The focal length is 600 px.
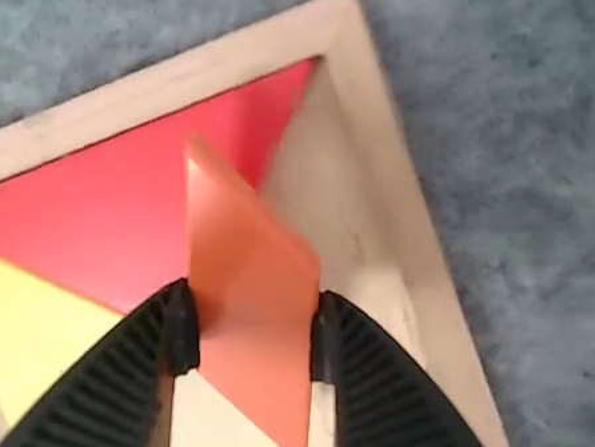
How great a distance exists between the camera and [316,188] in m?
0.138

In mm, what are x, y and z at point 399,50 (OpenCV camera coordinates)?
(22, -37, 131)

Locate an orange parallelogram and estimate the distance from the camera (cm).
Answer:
(247, 278), 12.1 cm

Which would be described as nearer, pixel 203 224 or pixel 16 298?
pixel 203 224

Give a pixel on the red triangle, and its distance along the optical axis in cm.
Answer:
(103, 214), 14.4 cm

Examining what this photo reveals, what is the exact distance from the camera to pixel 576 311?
141mm

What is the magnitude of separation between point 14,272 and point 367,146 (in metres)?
0.093

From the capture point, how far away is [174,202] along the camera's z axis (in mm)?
142

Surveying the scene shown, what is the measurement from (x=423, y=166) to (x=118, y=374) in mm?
78

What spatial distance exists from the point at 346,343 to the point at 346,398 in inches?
0.57

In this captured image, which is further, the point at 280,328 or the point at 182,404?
the point at 182,404

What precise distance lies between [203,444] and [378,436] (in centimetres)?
8.3

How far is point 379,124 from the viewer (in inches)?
5.20

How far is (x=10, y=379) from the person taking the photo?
0.514 ft

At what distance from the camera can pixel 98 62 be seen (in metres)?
0.137

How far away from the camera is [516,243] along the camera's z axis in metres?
0.139

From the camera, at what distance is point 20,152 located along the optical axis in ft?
0.468

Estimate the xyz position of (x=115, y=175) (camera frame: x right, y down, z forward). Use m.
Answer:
(-0.043, -0.011, 0.142)
